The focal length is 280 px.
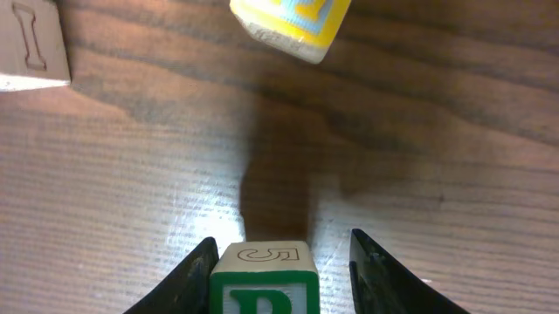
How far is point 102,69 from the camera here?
0.112 meters

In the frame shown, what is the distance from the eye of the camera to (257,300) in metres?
0.070

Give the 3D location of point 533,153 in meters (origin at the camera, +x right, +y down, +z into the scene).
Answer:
(0.096, -0.001, 0.105)

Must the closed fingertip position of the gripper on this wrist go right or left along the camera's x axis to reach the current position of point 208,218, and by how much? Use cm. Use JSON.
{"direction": "left", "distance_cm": 2.8}

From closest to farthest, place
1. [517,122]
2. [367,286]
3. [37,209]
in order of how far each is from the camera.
1. [367,286]
2. [517,122]
3. [37,209]

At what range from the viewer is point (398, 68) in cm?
10.3

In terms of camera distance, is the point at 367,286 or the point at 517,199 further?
the point at 517,199

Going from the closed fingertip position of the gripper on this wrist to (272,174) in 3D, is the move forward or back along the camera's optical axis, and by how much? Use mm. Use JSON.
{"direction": "forward", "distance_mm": 19}

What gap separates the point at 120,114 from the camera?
11.4 centimetres

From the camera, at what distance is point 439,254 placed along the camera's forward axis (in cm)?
11.4

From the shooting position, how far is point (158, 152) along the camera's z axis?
11.6cm

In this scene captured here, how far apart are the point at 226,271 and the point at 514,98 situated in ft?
0.378

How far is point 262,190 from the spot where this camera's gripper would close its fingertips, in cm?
3.0

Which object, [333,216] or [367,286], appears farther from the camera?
[333,216]

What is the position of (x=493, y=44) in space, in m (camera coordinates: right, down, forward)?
(0.077, -0.040, 0.099)

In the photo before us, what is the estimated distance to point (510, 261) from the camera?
11.2cm

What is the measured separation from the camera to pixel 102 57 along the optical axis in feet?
0.364

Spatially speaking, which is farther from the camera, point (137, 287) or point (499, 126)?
point (137, 287)

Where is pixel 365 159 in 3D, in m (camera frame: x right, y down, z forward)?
(0.034, 0.001, 0.110)

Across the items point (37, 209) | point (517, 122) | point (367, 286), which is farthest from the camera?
point (37, 209)

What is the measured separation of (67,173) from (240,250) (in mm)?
89

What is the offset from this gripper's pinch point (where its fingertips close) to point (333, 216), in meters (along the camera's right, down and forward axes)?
(0.023, -0.010, 0.020)

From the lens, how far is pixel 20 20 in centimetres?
9.2

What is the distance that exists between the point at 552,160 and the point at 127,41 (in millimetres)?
167

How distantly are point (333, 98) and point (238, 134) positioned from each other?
39mm

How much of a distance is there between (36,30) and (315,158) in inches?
4.29
